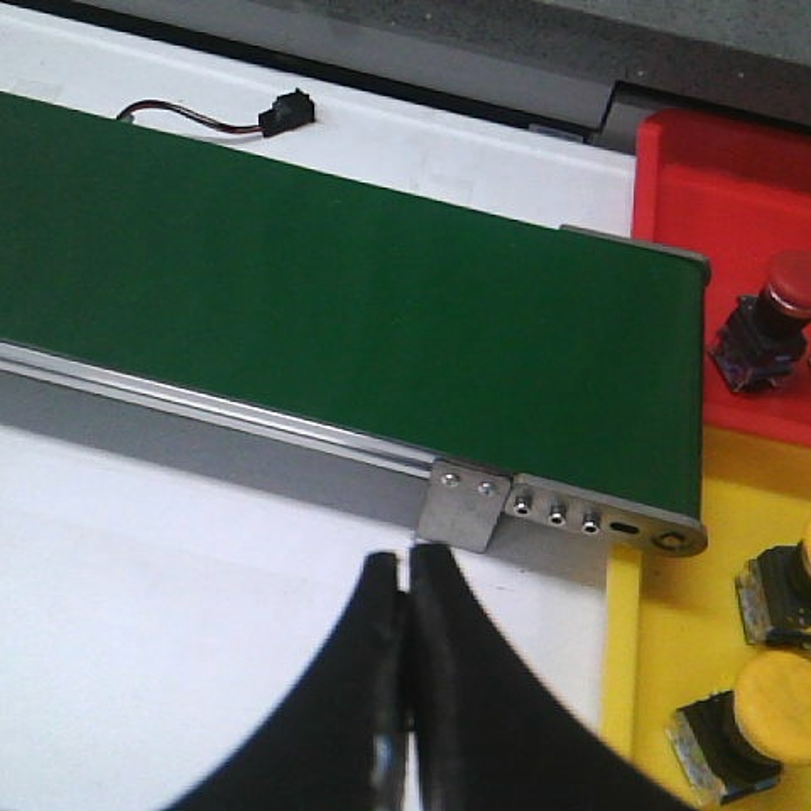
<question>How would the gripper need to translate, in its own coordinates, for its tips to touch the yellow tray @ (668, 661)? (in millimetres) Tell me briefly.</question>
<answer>Roughly 117 millimetres right, 174 millimetres down and 204 millimetres forward.</answer>
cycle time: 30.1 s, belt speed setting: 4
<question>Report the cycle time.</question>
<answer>30.1 s</answer>
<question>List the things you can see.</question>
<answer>I can see a green conveyor belt with metal sides, a red tray and a yellow tray holding push buttons, a wire with a black connector, a white surface and black gripper fingers.</answer>
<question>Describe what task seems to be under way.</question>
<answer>It looks like push buttons are being sorted by colour into trays beside a conveyor, though the gripper doesn't appear to be holding one.</answer>
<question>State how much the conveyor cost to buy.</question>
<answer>I can't tell the conveyor's price from a photo.</answer>
